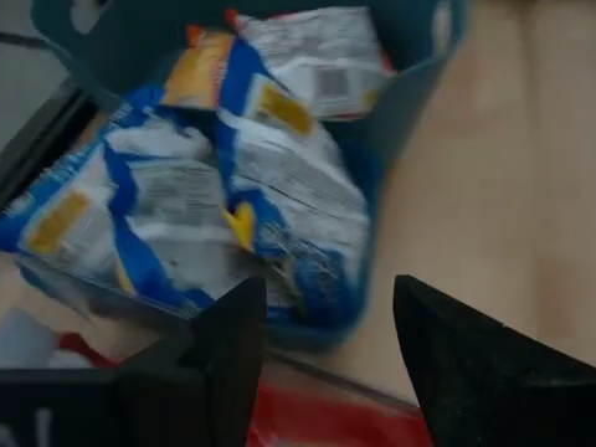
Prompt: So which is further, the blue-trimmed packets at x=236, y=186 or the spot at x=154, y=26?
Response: spot at x=154, y=26

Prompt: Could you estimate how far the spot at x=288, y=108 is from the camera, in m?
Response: 0.218

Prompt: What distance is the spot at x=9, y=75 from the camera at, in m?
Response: 1.917

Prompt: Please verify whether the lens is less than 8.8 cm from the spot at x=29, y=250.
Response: Nope

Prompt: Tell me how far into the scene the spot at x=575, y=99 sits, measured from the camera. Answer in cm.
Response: 37.5

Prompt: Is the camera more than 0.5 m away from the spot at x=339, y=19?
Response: Nope

